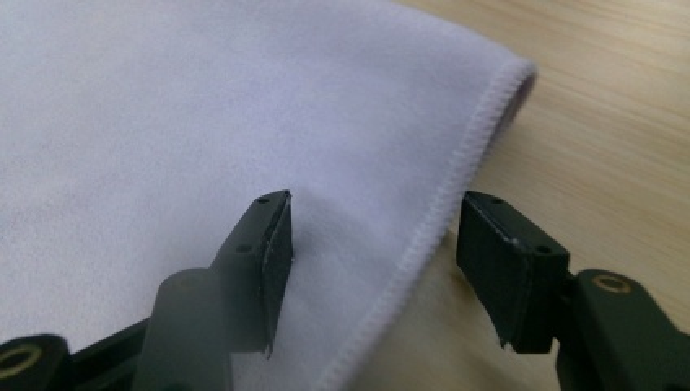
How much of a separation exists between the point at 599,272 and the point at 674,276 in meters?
0.083

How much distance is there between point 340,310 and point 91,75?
18.6 centimetres

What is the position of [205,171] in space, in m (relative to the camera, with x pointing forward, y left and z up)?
(0.150, 0.059, 0.010)

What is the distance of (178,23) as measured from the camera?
0.635ft

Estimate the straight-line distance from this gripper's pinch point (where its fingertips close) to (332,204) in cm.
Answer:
1.5

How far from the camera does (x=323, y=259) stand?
0.108 m

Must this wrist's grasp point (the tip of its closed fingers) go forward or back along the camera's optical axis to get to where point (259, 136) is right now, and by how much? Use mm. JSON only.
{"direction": "forward", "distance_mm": 43}

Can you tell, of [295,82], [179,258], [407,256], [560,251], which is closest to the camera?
[560,251]

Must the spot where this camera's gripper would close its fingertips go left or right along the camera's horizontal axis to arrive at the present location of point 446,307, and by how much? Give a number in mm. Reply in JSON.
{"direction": "right", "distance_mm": 28}

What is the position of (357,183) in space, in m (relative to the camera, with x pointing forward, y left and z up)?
(0.123, -0.004, 0.004)

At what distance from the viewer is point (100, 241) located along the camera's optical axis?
13.7cm

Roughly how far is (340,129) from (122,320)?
10.1cm

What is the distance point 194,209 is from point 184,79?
7.7 centimetres

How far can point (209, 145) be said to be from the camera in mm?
159

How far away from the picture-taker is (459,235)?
0.318ft

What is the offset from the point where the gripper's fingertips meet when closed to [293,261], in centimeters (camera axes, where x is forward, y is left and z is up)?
(0.1, 2.5, -1.5)

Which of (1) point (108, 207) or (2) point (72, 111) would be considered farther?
(2) point (72, 111)

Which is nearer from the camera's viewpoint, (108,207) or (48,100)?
(108,207)

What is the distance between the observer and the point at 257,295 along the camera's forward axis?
7.1 centimetres

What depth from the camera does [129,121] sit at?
0.172 m

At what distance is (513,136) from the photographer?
0.485ft

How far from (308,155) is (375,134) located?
2.9 cm

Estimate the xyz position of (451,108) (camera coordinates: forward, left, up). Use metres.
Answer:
(0.119, -0.036, 0.029)

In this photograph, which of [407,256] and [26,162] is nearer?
[407,256]

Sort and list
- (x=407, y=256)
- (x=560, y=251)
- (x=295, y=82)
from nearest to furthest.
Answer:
1. (x=560, y=251)
2. (x=407, y=256)
3. (x=295, y=82)

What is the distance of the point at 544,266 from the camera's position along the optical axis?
0.224 ft
